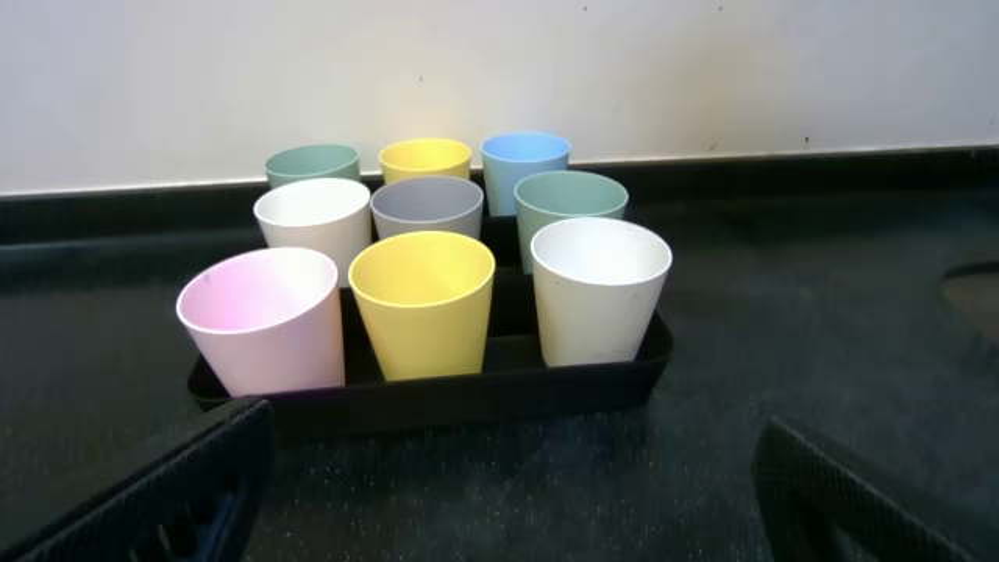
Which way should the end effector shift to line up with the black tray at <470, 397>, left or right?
left
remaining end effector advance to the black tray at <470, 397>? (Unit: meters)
about 0.140 m
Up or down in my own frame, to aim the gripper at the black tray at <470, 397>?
down
